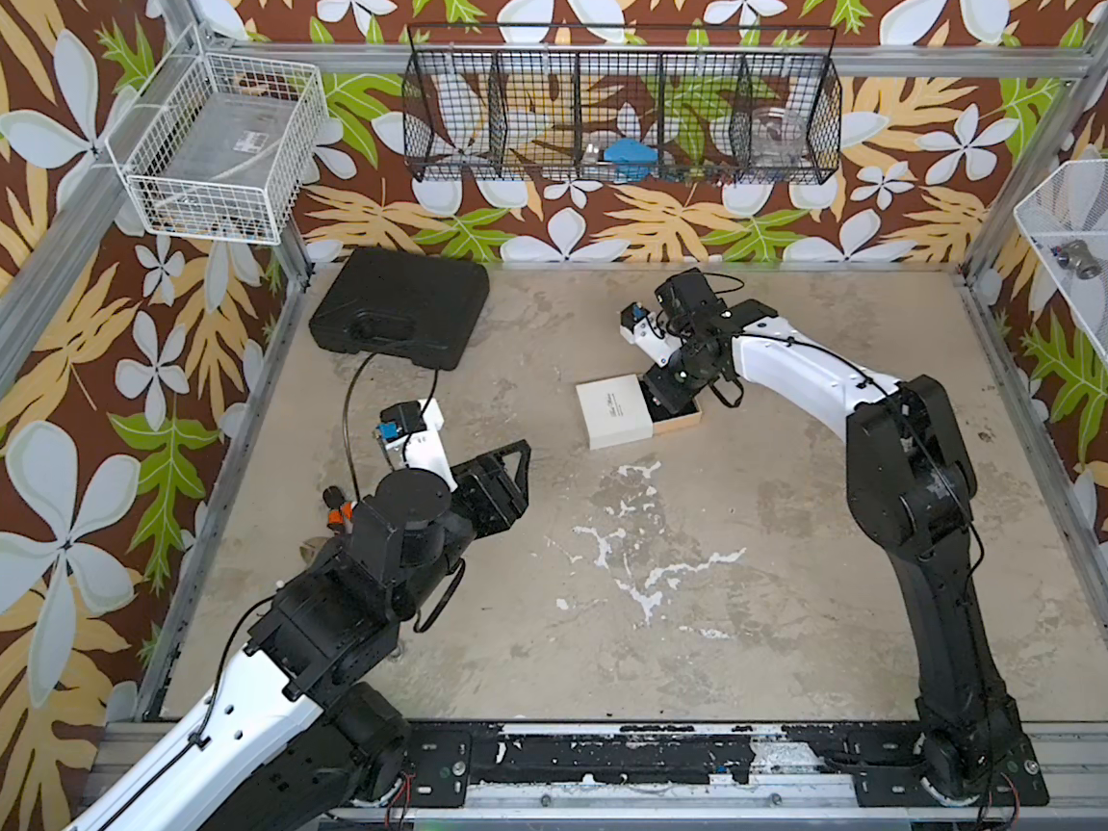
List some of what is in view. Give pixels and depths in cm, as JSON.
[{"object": "black lined tan drawer", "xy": [687, 414], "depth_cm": 100.8}, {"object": "white sleeve jewelry box", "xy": [614, 409], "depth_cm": 100.7}, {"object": "black hard case", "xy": [399, 302], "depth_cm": 112.5}, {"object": "black wire basket", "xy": [534, 101], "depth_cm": 99.6}, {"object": "blue object in basket", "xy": [631, 158], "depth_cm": 95.6}, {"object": "orange handled pliers", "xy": [337, 509], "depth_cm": 93.3}]
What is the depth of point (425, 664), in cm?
82.7
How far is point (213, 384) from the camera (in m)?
1.004
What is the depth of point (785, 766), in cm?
76.4
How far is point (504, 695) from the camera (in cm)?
81.3
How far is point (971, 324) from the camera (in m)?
1.183
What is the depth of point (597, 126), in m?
1.013
